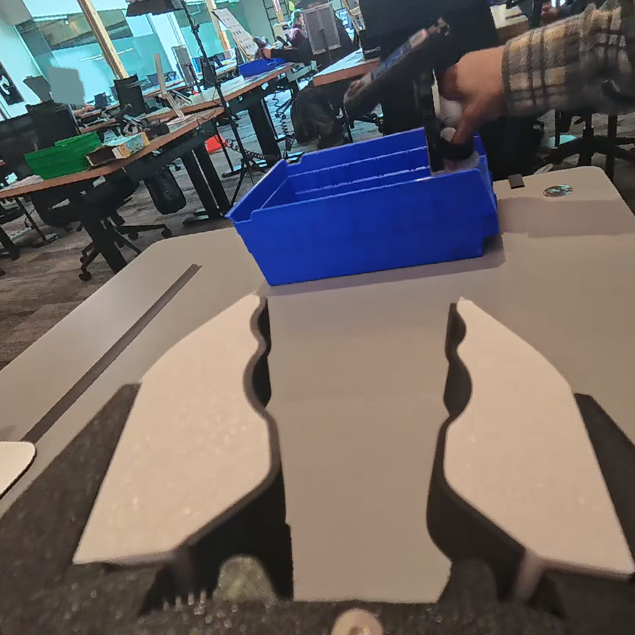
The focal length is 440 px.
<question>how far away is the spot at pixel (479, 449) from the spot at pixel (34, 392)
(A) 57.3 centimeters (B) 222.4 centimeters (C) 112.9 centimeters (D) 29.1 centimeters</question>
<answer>(A)</answer>
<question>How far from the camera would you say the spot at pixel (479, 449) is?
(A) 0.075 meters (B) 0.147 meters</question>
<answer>(A)</answer>
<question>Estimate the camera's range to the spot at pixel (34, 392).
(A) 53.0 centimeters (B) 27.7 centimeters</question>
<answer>(A)</answer>
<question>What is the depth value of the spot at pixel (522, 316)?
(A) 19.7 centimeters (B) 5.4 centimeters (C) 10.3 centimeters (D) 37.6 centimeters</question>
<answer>(D)</answer>
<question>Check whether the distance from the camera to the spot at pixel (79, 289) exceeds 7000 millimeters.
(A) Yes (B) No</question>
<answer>(B)</answer>
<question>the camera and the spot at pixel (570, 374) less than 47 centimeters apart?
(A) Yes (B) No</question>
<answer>(A)</answer>
